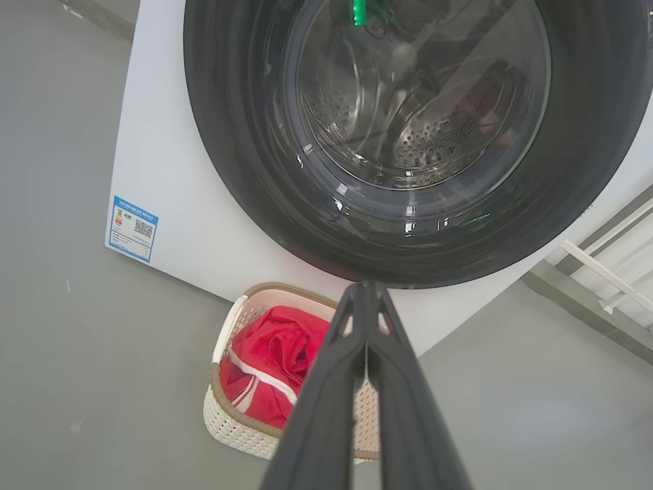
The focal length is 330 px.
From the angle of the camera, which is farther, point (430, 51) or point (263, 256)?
point (263, 256)

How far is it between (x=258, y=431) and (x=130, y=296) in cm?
32.6

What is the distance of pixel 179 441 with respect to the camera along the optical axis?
44.9 cm

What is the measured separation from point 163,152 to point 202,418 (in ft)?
1.201

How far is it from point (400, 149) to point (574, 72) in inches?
8.37

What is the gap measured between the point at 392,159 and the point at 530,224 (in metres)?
0.201

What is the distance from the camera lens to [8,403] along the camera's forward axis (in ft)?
1.317

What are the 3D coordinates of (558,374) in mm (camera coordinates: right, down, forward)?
(761, 429, 1005)

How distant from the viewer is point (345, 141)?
0.455 meters

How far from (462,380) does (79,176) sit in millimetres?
930

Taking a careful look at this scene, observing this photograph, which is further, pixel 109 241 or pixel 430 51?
pixel 109 241

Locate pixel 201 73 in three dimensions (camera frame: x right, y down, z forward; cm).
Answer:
(-13.2, -18.3, 36.0)

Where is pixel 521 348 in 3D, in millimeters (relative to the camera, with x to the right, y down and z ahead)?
(627, 337, 1005)

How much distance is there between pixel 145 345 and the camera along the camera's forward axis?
20.31 inches

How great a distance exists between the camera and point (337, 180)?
473 mm

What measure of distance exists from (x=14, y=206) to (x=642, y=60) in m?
0.869

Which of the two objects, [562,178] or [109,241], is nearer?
[562,178]

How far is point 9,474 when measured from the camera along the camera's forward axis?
35.9cm

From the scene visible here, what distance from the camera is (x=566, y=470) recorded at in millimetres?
717

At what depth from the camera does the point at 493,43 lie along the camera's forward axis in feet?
1.096

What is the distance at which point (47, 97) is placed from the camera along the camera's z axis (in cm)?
77.7
